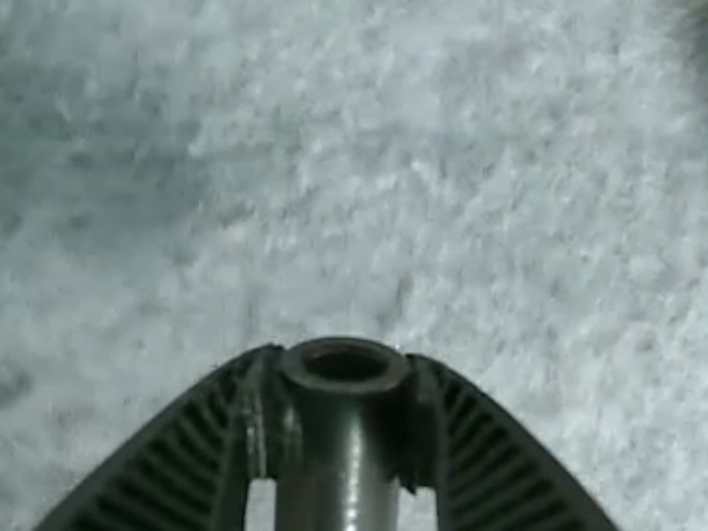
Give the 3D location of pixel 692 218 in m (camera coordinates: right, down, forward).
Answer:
(0.086, -0.012, 0.210)

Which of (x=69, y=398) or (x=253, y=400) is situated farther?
(x=69, y=398)

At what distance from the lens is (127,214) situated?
0.216 metres

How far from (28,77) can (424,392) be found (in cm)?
14.9

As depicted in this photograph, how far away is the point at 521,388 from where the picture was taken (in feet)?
0.700

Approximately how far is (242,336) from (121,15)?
0.289ft

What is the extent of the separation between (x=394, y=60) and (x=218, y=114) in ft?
0.155

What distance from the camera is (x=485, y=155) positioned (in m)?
0.212

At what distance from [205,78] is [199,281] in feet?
0.170

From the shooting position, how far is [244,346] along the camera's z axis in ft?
0.709

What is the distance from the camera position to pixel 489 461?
104 millimetres

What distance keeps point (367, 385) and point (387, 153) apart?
0.105 m

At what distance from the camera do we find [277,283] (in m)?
0.215

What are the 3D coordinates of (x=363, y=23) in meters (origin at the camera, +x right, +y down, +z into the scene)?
(0.002, -0.062, 0.212)

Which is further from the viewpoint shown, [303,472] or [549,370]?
[549,370]

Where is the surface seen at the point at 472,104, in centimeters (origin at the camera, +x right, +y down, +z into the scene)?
(3.0, -4.1, 21.2)

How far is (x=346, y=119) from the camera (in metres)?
0.213

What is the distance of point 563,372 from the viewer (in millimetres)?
213

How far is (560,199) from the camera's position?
211mm

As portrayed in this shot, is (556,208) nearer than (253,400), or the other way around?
(253,400)
